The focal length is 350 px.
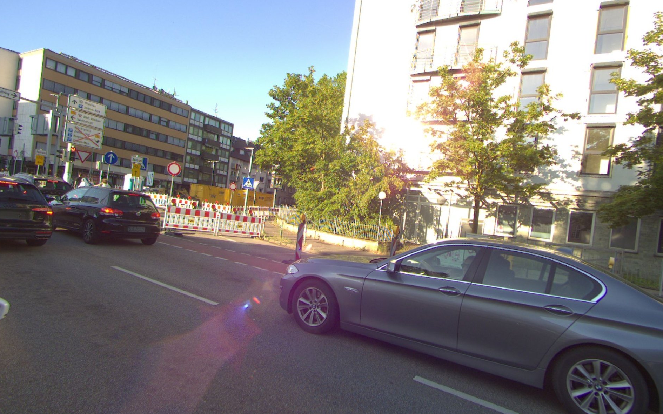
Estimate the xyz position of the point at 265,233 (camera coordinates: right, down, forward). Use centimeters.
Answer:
(-357, 141, 1873)

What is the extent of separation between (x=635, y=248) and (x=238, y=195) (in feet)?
147

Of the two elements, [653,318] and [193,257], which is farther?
[193,257]

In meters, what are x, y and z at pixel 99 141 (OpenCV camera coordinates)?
(-14.16, -3.87, 21.32)

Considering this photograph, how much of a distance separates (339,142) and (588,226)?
41.2ft

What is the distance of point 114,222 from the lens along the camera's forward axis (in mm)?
8874

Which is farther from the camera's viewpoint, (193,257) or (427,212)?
(427,212)

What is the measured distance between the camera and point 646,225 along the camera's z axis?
49.5ft

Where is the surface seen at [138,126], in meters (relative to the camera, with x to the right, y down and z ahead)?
(-33.29, -13.39, 60.18)

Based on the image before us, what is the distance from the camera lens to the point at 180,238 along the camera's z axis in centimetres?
1290

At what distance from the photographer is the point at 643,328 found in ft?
9.48

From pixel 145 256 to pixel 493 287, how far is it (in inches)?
310

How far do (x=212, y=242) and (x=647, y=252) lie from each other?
1845 cm

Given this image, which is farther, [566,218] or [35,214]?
[566,218]

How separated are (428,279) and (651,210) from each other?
15946 mm

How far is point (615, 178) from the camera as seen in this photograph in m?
15.7

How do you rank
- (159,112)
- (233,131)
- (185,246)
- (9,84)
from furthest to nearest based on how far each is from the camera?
(233,131) > (159,112) > (9,84) > (185,246)

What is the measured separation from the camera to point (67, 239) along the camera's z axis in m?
9.38

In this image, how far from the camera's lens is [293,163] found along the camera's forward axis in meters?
23.7

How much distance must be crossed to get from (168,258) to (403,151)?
50.5ft

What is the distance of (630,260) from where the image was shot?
15.2 meters

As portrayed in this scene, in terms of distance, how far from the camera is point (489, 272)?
3.52m

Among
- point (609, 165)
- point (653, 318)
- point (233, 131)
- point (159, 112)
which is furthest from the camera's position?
point (233, 131)
